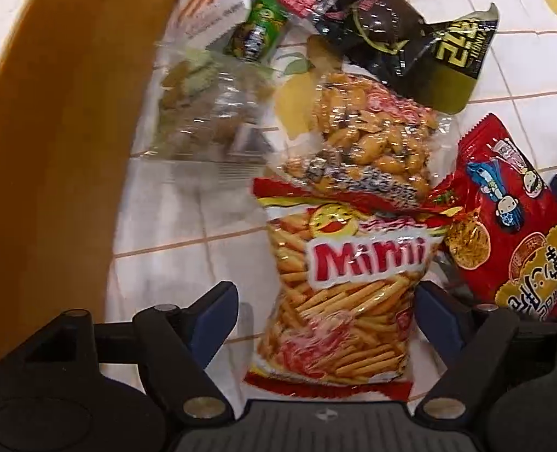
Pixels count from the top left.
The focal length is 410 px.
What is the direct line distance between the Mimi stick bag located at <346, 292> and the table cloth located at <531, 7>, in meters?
0.254 metres

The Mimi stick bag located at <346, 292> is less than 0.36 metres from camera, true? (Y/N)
Y

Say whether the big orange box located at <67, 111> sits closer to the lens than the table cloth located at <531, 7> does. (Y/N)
Y

